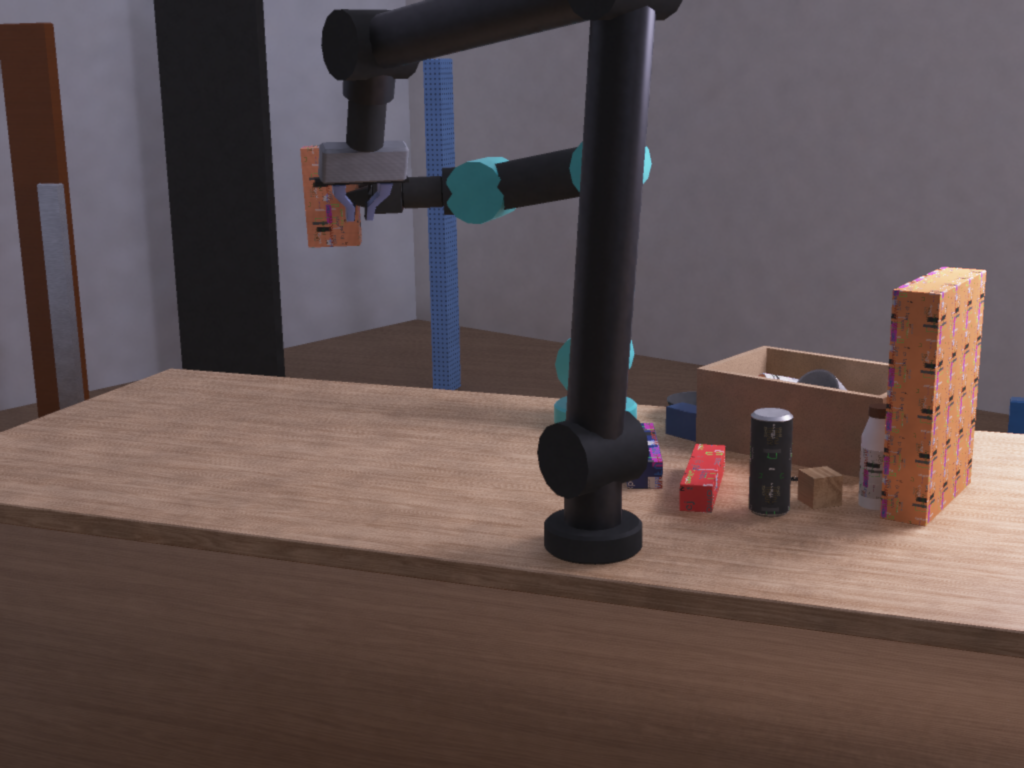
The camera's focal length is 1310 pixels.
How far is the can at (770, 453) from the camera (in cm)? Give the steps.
True size: about 14.0 cm
Opposite edges: (769, 516), (772, 408)
Size in pixels = sqrt((772 - 769)^2 + (516 - 408)^2) = 108 px
Distance = focal length * true size / size in pixels = 1310 * 14.0 / 108 = 169.8 cm
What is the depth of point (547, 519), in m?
1.59
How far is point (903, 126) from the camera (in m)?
4.45
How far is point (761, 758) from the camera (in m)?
2.27
